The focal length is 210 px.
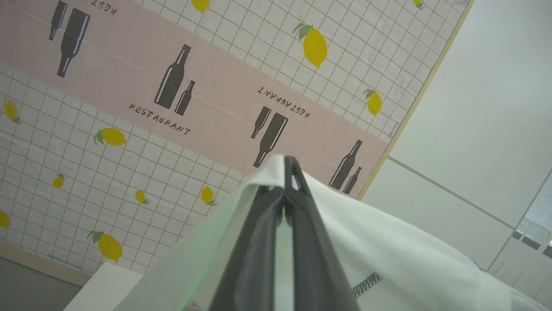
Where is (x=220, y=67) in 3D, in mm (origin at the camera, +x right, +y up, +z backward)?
(-153, 224, -593)

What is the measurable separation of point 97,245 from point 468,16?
65.48 inches

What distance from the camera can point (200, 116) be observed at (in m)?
0.612

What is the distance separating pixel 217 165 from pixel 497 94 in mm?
1332

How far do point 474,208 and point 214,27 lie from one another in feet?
4.944

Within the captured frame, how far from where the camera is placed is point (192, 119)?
0.611 m

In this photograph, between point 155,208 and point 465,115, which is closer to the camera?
point 155,208

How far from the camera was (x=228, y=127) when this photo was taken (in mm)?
631

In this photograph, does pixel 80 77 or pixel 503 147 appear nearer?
pixel 80 77

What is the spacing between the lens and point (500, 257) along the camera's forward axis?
3.915 feet

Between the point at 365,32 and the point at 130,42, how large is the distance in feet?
2.195

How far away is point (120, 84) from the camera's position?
0.562m

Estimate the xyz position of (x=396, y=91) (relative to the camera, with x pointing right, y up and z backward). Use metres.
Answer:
(0.408, 0.184, -0.697)

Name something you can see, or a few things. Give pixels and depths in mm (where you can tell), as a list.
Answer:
- white fabric (409, 259)
- white box (104, 287): 603 mm
- wall panel (129, 129): 590 mm

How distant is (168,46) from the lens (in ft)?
1.842

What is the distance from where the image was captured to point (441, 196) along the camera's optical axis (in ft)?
3.398

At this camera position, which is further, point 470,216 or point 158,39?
point 470,216

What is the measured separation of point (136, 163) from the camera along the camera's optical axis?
2.013 feet
